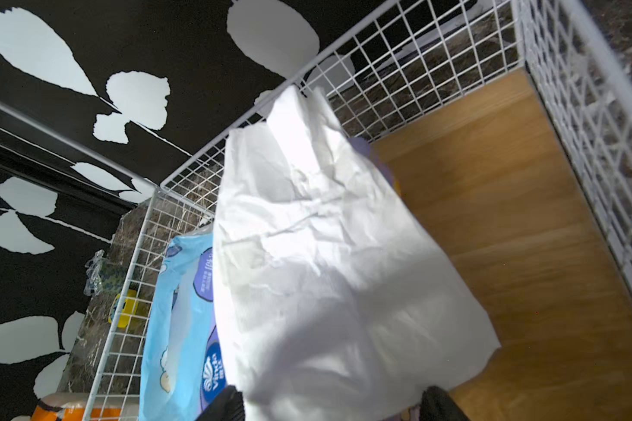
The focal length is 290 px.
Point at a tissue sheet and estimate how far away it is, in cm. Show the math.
Position in the image: (318, 255)
Edge pixels: (249, 126), (384, 418)
Span in the image = √((384 - 249)² + (418 - 126)²) = 322 px
Physical span ≈ 13.4 cm
Depth = focal length · physical span / span in the image = 290 · 13.4 / 322 = 12.1 cm
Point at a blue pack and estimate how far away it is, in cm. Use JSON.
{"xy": [183, 374], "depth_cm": 18.9}
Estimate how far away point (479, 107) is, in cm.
17.8
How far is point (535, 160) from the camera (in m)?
0.148
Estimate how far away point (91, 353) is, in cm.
45.3
